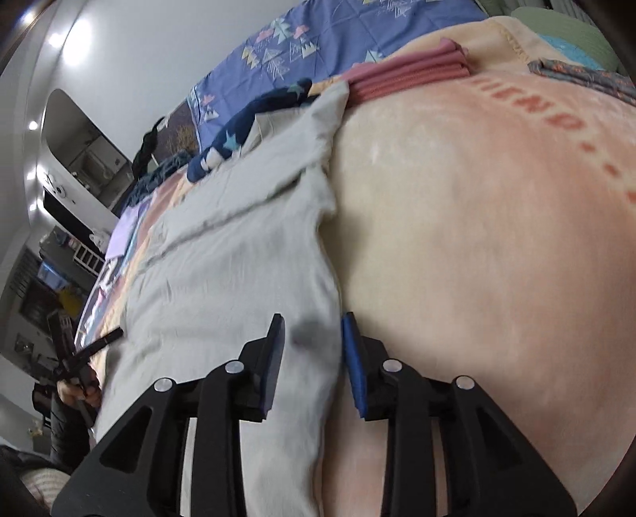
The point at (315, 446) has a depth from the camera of 0.086 m.
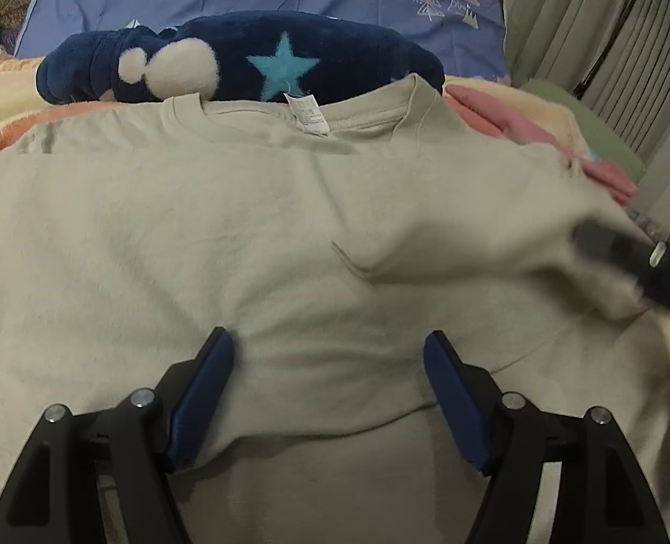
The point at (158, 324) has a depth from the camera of 0.106 m.
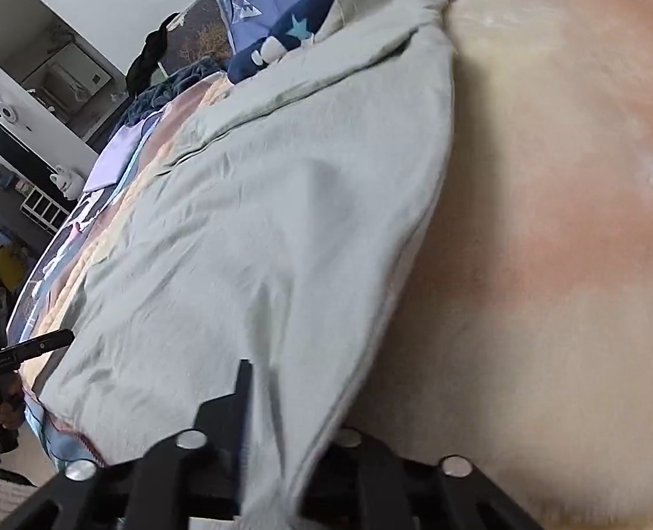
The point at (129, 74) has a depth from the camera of 1.469 m.
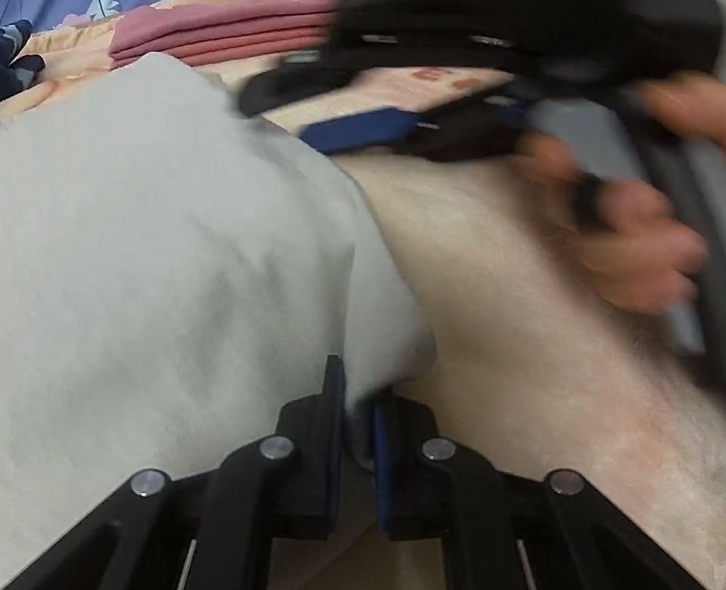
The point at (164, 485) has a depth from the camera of 0.071 m.
